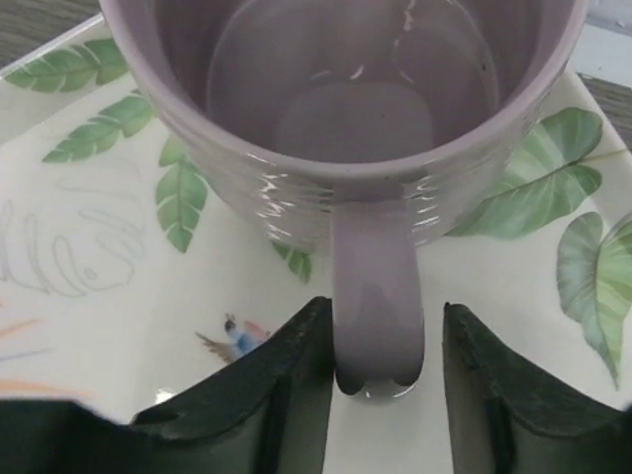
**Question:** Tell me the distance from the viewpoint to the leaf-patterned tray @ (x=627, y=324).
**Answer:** 170 mm.

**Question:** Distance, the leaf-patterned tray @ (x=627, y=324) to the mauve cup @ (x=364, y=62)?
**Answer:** 121 mm.

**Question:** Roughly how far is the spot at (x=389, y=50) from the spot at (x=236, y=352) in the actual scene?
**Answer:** 107 mm.

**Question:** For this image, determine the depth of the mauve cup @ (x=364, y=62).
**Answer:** 183 mm.

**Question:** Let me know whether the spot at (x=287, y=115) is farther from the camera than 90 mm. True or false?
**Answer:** True.

